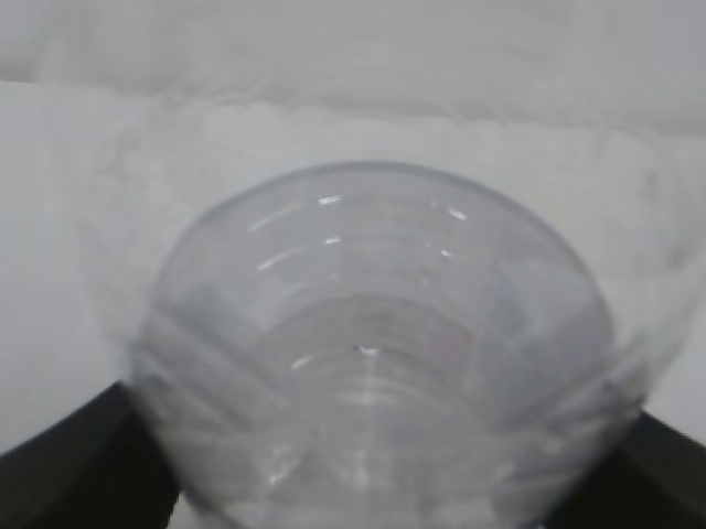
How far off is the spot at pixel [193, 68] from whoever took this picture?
The camera is 34.8 centimetres from the spot at pixel [193, 68].
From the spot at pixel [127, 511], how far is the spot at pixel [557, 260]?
~21.7 centimetres
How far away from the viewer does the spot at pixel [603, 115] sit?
Estimated at 34.6 centimetres.
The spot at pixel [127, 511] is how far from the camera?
It's 7.9 centimetres away.
